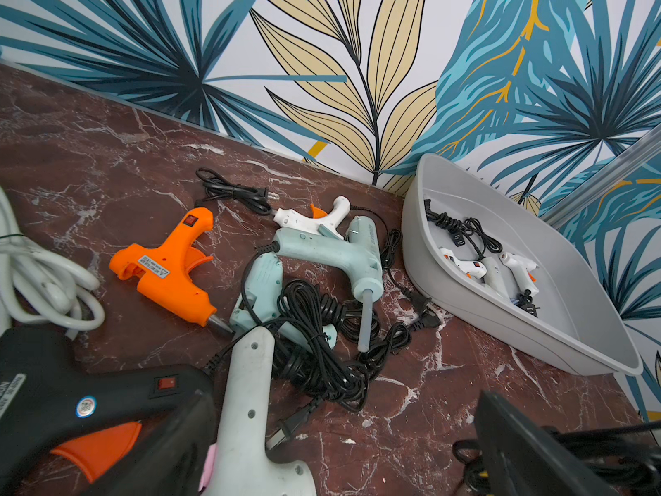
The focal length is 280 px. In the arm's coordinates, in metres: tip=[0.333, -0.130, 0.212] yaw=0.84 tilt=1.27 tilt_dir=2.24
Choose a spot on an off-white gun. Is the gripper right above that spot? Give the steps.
Off-white gun: at (248, 408)
Spot straight below the gripper: (237, 468)
Error right in the image ≈ -0.001 m
Error up in the image ≈ 0.035 m
Image right, in the arm's axes = (cos(yaw), sin(yaw)) = (cos(0.84), sin(0.84)) = (0.667, 0.745)
Image up, in the arm's axes = (-sin(yaw), cos(yaw)) = (-0.745, 0.667)
Move = error right * image right + error up * image up = -0.001 * (0.667, 0.745) + 0.035 * (-0.745, 0.667) = (-0.027, 0.023) m
New position = tip + move = (0.333, -0.130) + (-0.027, 0.023) = (0.306, -0.107) m
Length of the move = sqrt((-0.027)^2 + 0.023^2) = 0.035 m
Lined up (within 0.02 m)? 0.035 >= 0.02, so no
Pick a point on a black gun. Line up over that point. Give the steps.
Black gun: at (34, 404)
Spot straight below the gripper: (237, 468)
Error right in the image ≈ -0.130 m
Error up in the image ≈ 0.024 m
Image right, in the arm's axes = (cos(yaw), sin(yaw)) = (cos(0.84), sin(0.84)) = (0.667, 0.745)
Image up, in the arm's axes = (-sin(yaw), cos(yaw)) = (-0.745, 0.667)
Move = error right * image right + error up * image up = -0.130 * (0.667, 0.745) + 0.024 * (-0.745, 0.667) = (-0.105, -0.081) m
New position = tip + move = (0.333, -0.130) + (-0.105, -0.081) = (0.228, -0.211) m
Length of the move = sqrt((-0.105)^2 + (-0.081)^2) = 0.133 m
Lined up before the move (within 0.02 m)? 0.133 >= 0.02, so no
